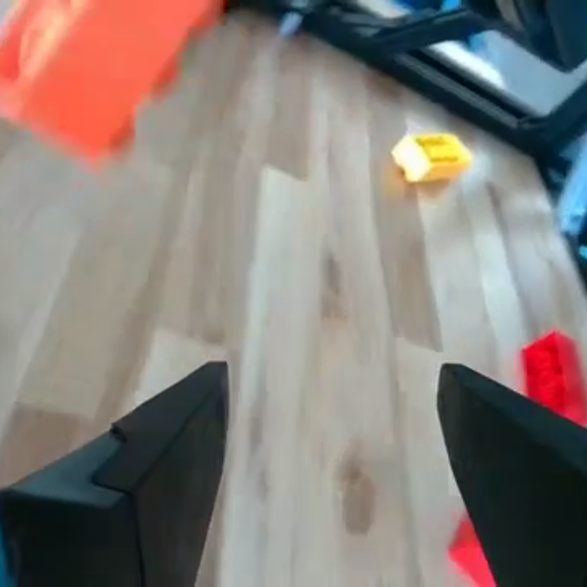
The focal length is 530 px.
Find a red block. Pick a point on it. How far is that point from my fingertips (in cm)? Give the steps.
Where the fingertips would meet: at (345, 390), depth: about 11.0 cm
Red block: at (555, 385), depth: about 32.5 cm
Ahead = object depth - fingertip depth = 32.5 - 11.0 = 21.5 cm
Right of the fingertips: about 15.0 cm
Down from the fingertips: about 3.5 cm
Total distance = sqrt(ahead^2 + right^2 + down^2) = sqrt(21.5^2 + 15.0^2 + 3.5^2) = 26.4 cm
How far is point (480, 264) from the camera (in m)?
0.404
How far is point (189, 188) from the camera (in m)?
0.298
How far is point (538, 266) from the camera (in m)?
0.448
